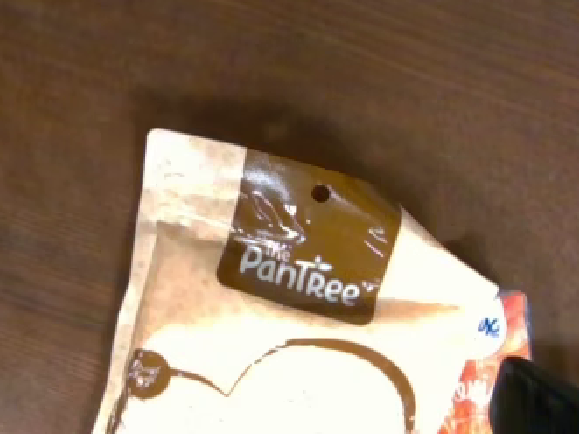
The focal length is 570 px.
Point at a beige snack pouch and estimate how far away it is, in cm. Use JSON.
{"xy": [301, 310], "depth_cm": 24.5}
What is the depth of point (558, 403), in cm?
8.0
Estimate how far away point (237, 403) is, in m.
0.255
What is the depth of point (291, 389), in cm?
24.9
